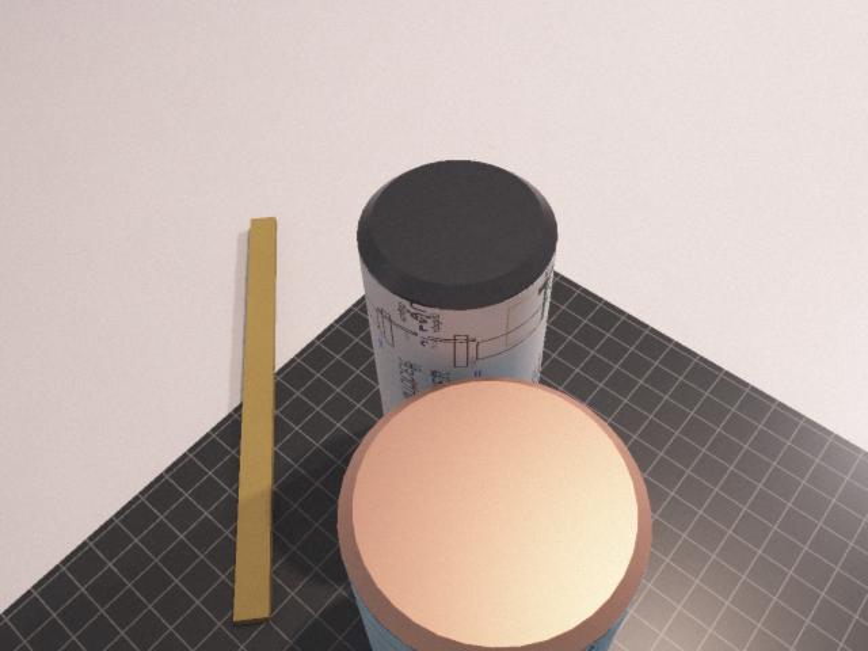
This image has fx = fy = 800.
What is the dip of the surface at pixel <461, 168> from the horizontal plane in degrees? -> 0°
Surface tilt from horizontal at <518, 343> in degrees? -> 90°
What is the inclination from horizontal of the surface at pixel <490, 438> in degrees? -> 0°
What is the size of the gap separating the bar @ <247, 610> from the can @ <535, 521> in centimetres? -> 3.7 cm
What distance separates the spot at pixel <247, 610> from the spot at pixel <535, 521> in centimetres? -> 14.0 cm
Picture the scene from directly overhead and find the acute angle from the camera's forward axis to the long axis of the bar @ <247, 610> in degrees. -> 4°
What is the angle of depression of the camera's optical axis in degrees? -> 53°
